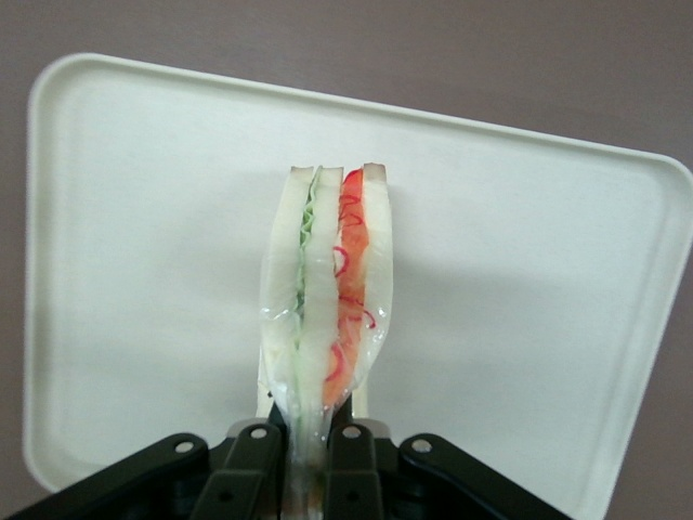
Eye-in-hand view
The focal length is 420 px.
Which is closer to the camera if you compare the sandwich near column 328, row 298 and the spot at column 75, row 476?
The sandwich near column 328, row 298.
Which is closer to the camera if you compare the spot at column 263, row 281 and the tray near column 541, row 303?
The spot at column 263, row 281.
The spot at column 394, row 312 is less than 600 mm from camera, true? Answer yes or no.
Yes.
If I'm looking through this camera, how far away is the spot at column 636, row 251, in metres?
0.257 m.
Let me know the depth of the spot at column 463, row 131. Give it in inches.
9.4 in.
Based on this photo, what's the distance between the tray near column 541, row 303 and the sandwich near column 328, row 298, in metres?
0.178 m.
